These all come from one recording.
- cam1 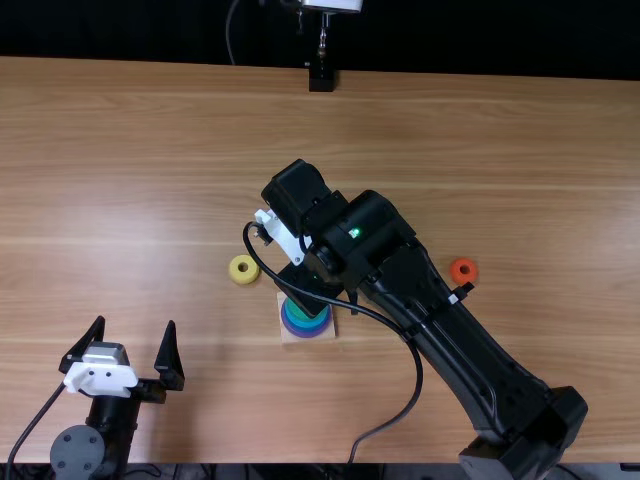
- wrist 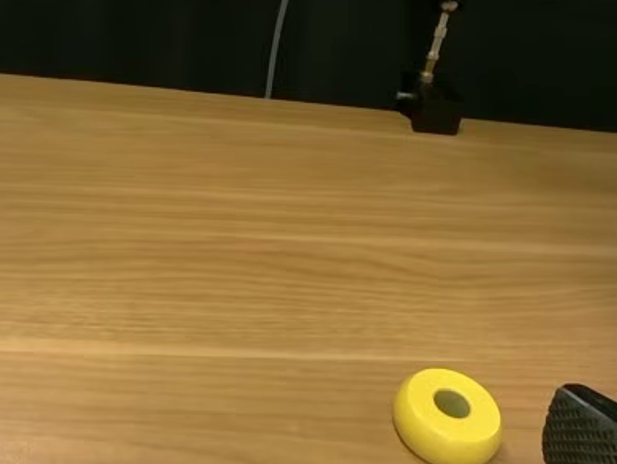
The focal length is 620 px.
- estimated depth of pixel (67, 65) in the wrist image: 24 in
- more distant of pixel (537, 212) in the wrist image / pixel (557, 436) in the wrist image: Pixel (537, 212) in the wrist image
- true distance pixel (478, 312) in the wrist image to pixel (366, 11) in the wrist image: 15 in
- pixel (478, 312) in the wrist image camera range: 15 in
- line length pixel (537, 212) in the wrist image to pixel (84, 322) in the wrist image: 14 in
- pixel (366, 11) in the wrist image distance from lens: 25 in
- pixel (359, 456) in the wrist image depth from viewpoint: 11 in
